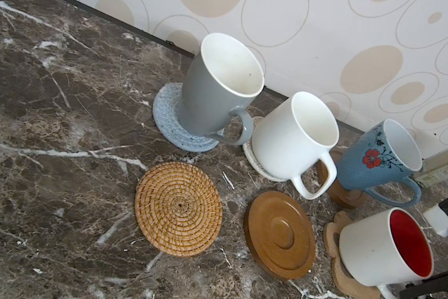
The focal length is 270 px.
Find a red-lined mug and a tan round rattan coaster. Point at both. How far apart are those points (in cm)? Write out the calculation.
Red-lined mug: at (385, 251), depth ≈ 32.7 cm
Tan round rattan coaster: at (177, 205), depth ≈ 30.6 cm
Offset across the image ≈ 25.9 cm
Depth offset = 32.7 - 30.6 = 2.1 cm
Distance = √(offset across the image² + depth offset²) = √(25.9² + 2.1²) = 26.0 cm
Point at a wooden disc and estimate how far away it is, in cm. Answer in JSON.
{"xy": [280, 236], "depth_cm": 35.4}
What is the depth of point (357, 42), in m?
0.457
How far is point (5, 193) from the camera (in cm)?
24.0
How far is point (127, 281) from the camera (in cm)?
25.5
